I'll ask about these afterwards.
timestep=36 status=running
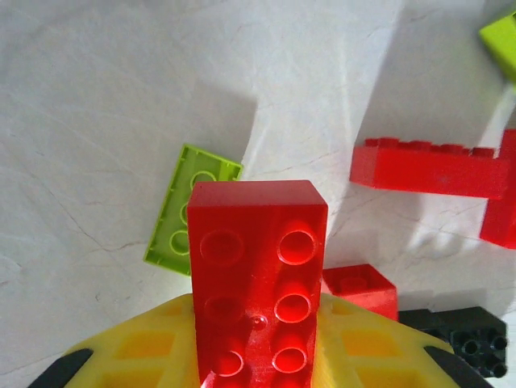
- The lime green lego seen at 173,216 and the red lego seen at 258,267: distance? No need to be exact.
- Estimated: 100mm.
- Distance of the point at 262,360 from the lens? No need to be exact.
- Looks like 78mm.
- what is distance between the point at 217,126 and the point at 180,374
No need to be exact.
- That's roughly 130mm.
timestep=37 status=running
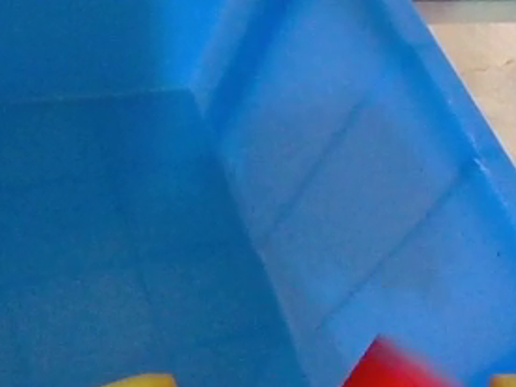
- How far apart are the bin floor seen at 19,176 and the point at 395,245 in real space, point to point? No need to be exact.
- Roughly 129mm.
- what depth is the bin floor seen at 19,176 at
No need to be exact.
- Maybe 251mm.
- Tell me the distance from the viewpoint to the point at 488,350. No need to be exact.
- About 170mm.
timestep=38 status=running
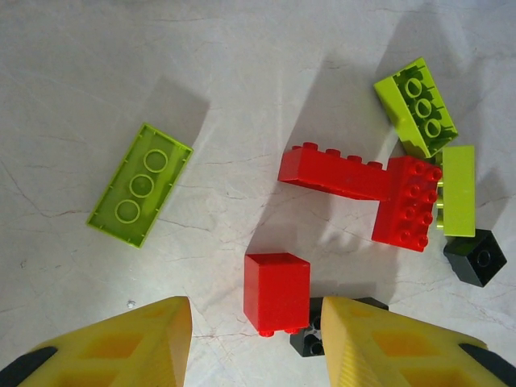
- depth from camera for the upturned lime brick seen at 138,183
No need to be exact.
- Approximately 175mm.
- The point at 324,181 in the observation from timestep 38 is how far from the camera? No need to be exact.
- The camera is 187mm from the point at 324,181 in the observation from timestep 38.
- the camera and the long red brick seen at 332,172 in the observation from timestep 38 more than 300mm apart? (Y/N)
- N
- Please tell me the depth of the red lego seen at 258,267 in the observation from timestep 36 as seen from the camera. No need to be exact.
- It's about 71mm away.
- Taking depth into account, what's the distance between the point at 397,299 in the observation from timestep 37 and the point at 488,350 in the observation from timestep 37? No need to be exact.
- Straight line: 33mm.
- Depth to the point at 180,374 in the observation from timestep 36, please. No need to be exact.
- 55mm or so.
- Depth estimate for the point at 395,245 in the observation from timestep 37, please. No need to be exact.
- I'd say 196mm.
